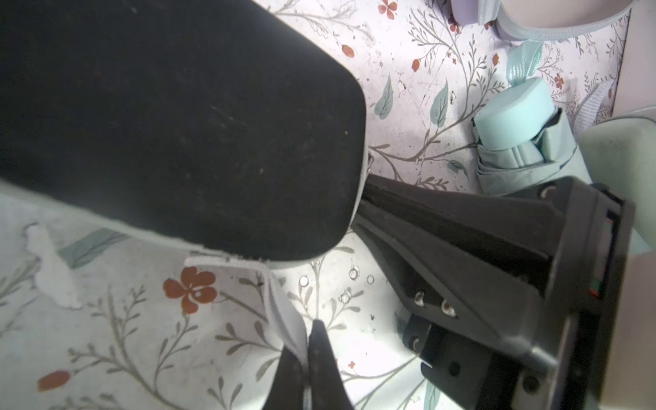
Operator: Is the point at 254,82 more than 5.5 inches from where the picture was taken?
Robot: nope
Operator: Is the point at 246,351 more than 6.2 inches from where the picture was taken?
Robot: nope
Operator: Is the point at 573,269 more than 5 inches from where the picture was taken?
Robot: nope
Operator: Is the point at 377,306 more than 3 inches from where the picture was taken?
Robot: yep
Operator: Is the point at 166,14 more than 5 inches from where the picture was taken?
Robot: nope
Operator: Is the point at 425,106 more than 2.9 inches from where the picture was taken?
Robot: yep
